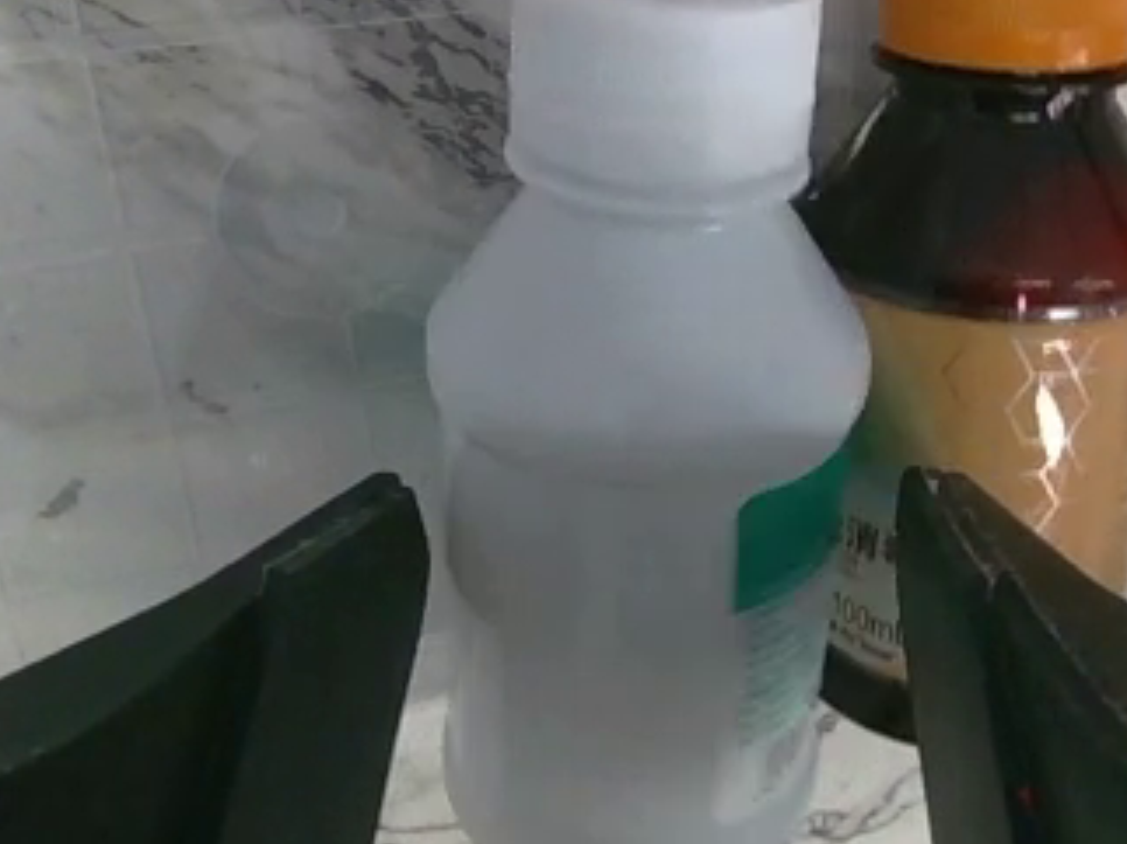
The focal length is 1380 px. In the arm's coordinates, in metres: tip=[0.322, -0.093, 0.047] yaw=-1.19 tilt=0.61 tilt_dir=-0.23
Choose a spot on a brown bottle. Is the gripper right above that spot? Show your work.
Brown bottle: pixel (995, 222)
Where the gripper would land: (657, 500)
Offset right in the image ~ 0.035 m
Offset up in the image ~ 0.030 m
Image right, in the arm's axes = (cos(yaw), sin(yaw)) = (cos(-1.19), sin(-1.19)) = (0.372, -0.928)
Image up, in the arm's axes = (-sin(yaw), cos(yaw)) = (0.928, 0.372)
Move = offset right * image right + offset up * image up = 0.035 * (0.372, -0.928) + 0.030 * (0.928, 0.372) = (0.041, -0.021) m
New position = tip + move = (0.322, -0.093) + (0.041, -0.021) = (0.363, -0.114) m
Distance to move = sqrt(0.041**2 + (-0.021)**2) = 0.046 m
Lined up (within 0.02 m)? 0.046 >= 0.02, so no
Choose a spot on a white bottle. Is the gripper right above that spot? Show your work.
White bottle: pixel (652, 362)
Where the gripper would land: (657, 500)
Offset right in the image ~ -0.006 m
Offset up in the image ~ 0.024 m
Image right, in the arm's axes = (cos(yaw), sin(yaw)) = (cos(-1.19), sin(-1.19)) = (0.372, -0.928)
Image up, in the arm's axes = (-sin(yaw), cos(yaw)) = (0.928, 0.372)
Move = offset right * image right + offset up * image up = -0.006 * (0.372, -0.928) + 0.024 * (0.928, 0.372) = (0.020, 0.014) m
New position = tip + move = (0.322, -0.093) + (0.020, 0.014) = (0.342, -0.079) m
Distance to move = sqrt(0.020**2 + 0.014**2) = 0.024 m
Lined up (within 0.02 m)? 0.024 >= 0.02, so no
